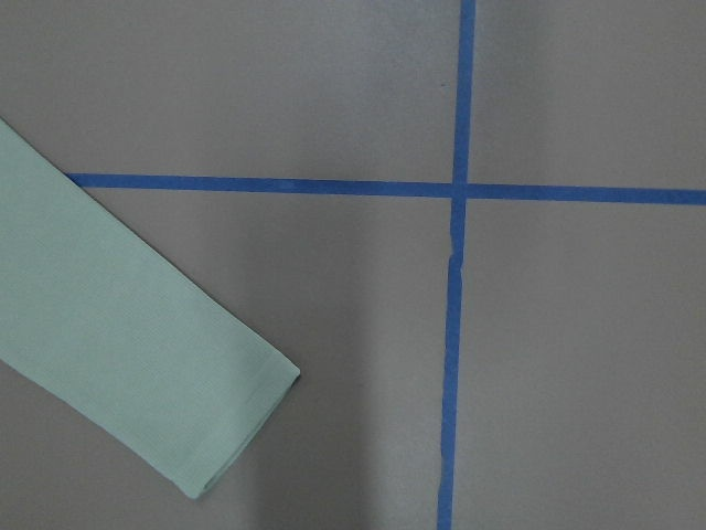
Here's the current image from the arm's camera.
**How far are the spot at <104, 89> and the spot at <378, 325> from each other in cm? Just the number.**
26.7

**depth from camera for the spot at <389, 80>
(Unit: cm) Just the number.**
35.7

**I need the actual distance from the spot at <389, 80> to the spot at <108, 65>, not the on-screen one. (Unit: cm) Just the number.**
20.9

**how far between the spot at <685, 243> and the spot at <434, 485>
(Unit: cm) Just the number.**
23.6

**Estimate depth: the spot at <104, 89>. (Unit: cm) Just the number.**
37.9

